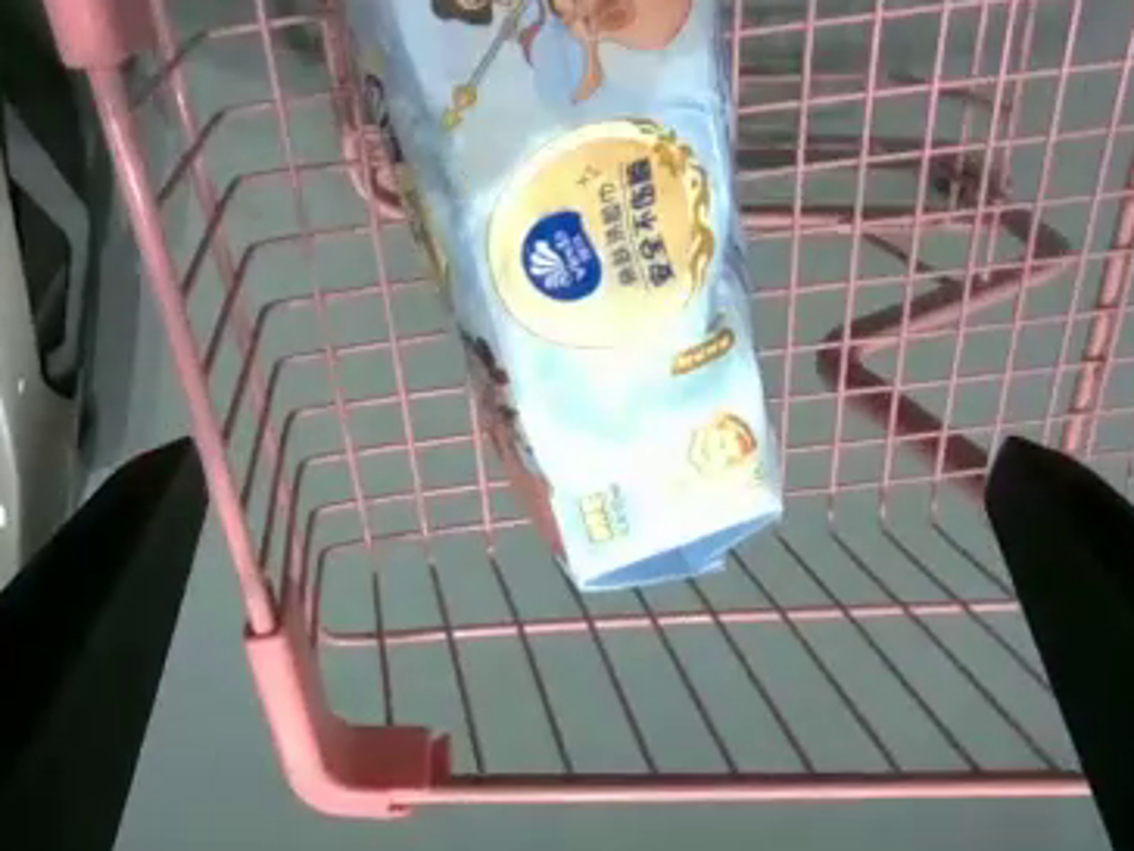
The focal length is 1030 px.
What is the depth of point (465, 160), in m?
0.233
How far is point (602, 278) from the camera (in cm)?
25.2
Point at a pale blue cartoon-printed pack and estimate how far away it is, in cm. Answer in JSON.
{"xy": [537, 54], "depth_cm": 22.4}
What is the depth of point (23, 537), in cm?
86.8
